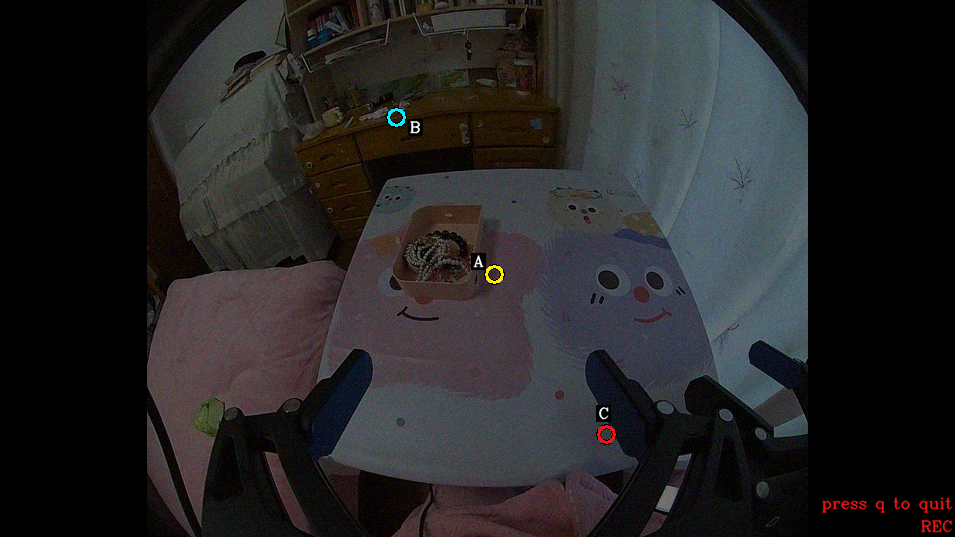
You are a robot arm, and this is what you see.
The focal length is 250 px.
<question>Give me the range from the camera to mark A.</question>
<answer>41.9 centimetres.</answer>
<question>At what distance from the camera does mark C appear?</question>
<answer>25.5 centimetres.</answer>
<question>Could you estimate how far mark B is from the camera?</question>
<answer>81.0 centimetres.</answer>
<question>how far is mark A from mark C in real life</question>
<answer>30.2 centimetres.</answer>
